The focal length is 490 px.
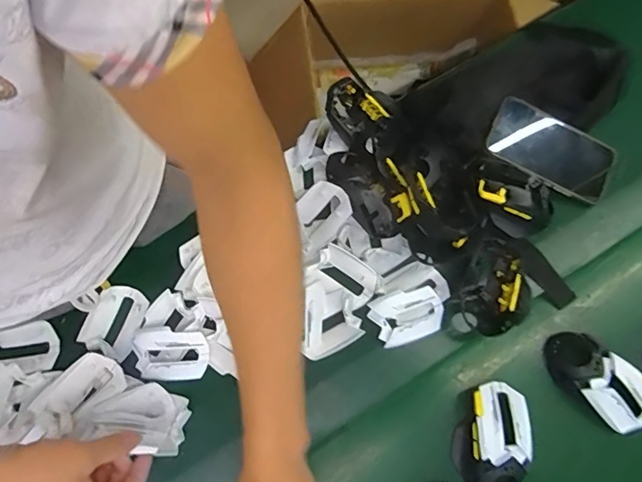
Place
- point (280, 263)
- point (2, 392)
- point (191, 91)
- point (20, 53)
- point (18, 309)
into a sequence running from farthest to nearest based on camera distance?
point (2, 392)
point (18, 309)
point (280, 263)
point (191, 91)
point (20, 53)

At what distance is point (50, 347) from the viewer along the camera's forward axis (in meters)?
0.517

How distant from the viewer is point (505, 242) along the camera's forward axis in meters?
0.580

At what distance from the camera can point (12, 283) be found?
1.217ft

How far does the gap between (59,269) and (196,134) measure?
0.201m

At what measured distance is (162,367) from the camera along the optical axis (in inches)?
20.06

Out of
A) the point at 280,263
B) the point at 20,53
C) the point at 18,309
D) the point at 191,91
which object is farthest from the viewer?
the point at 18,309

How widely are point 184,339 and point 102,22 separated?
0.371 meters

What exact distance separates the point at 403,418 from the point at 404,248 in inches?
7.70

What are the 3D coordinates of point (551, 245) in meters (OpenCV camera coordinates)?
(0.271, 0.005, 0.599)

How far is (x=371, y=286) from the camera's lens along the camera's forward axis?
560 mm

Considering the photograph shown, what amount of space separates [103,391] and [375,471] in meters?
0.305

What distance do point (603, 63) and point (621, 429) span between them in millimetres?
429

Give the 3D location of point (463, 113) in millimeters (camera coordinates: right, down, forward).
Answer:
(166, -150, 584)

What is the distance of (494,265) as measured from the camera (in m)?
0.579

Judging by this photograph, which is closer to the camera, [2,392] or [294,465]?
[294,465]

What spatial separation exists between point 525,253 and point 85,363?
504mm

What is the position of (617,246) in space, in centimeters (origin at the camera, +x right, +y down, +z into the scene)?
(35.4, 0.6, 61.2)

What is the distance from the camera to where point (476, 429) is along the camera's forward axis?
0.516 metres

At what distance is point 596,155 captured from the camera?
61.9cm

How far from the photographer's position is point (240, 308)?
14.04 inches

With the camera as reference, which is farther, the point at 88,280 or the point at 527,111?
the point at 527,111
